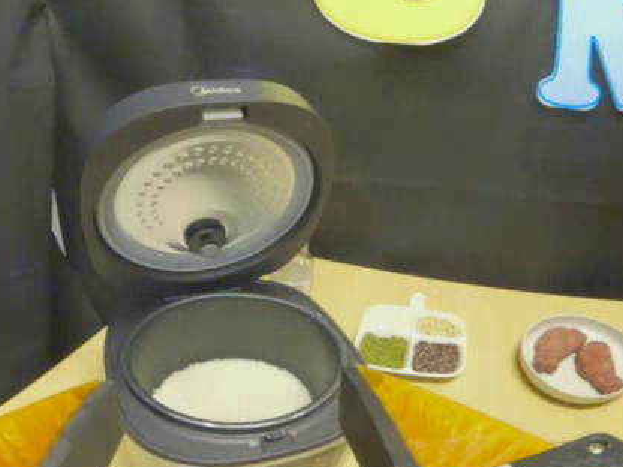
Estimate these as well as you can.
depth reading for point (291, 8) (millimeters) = 735
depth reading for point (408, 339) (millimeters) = 682
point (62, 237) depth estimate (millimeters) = 1025
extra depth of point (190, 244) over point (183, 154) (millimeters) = 81
